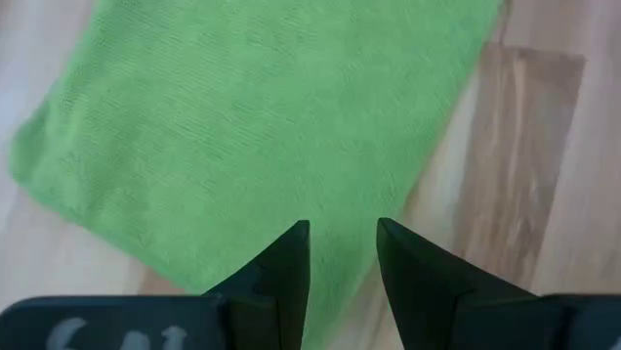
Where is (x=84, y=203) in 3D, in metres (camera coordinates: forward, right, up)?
(0.168, -0.121, -0.015)

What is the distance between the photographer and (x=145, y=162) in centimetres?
16.5

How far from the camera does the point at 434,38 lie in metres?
0.14

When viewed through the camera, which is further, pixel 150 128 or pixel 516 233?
pixel 150 128

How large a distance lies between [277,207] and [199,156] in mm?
49

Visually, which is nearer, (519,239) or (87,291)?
(519,239)

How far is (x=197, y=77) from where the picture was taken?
0.547 feet

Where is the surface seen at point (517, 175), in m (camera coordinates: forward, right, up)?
(0.126, 0.083, 0.000)

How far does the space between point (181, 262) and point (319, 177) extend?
0.259ft

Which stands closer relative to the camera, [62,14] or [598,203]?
[598,203]

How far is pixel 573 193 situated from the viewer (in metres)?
0.12

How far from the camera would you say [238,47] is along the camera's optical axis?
0.16 m

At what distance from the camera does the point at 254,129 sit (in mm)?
155

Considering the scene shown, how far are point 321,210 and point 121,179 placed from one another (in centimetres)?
10.9

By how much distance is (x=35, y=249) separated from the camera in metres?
0.17

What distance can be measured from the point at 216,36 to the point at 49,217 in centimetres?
13.6

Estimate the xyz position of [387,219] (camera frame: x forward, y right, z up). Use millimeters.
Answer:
(105, 25, -15)

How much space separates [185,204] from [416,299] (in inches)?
4.77

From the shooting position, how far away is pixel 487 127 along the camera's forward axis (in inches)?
5.18

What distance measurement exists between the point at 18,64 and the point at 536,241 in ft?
0.98

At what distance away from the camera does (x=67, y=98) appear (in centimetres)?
18.1
